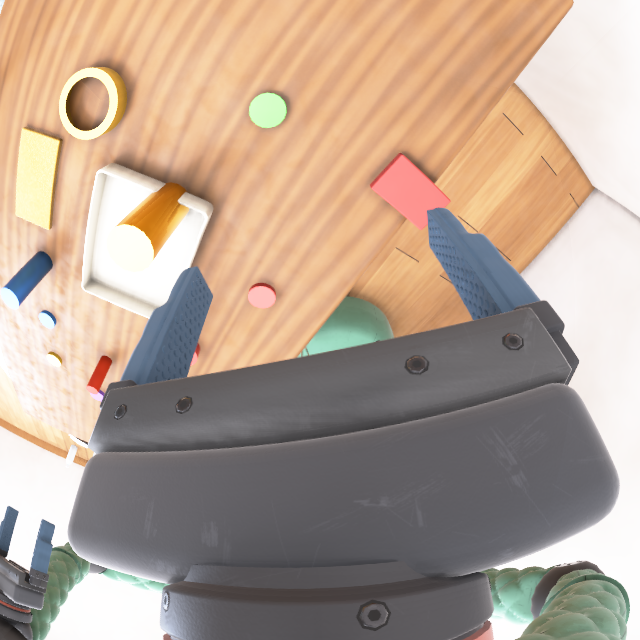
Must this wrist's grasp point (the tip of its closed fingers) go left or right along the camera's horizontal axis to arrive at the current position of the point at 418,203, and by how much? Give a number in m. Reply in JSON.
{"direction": "right", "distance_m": 0.111}

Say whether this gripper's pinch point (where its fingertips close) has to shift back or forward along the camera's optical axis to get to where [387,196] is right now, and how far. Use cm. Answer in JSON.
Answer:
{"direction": "forward", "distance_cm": 17.2}

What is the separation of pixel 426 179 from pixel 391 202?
0.151 ft

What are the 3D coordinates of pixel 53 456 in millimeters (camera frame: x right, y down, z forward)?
(-3027, 1551, 2584)

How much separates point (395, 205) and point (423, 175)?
0.149 feet

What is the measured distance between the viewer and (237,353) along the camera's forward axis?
19.27 inches

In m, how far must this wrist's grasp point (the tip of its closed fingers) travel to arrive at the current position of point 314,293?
0.270

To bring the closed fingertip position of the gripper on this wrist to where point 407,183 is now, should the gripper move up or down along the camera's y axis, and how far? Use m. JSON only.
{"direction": "up", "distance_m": 0.112}

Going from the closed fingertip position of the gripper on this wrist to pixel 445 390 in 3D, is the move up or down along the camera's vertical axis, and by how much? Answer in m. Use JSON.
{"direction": "down", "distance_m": 0.044}

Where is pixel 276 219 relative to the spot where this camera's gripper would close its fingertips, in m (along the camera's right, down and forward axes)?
(-0.045, -0.081, 0.199)

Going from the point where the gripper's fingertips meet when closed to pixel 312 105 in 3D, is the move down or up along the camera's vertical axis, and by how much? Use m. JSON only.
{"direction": "up", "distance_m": 0.176}

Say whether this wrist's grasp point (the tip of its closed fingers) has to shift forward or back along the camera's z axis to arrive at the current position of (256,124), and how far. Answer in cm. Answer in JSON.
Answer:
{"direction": "forward", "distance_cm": 12.1}

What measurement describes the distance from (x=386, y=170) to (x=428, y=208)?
65 millimetres

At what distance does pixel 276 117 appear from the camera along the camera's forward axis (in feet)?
0.875

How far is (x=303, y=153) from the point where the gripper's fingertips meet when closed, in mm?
204

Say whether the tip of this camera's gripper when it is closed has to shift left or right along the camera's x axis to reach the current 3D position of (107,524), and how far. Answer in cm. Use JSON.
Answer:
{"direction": "left", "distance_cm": 3.8}

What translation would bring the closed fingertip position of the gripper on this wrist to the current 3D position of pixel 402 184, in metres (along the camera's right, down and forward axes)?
(0.090, -0.110, 0.163)

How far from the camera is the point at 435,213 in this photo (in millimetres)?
131

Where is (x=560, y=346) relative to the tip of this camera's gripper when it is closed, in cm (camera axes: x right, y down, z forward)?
(6.5, 3.8, -8.3)

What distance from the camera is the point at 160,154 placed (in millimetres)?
287
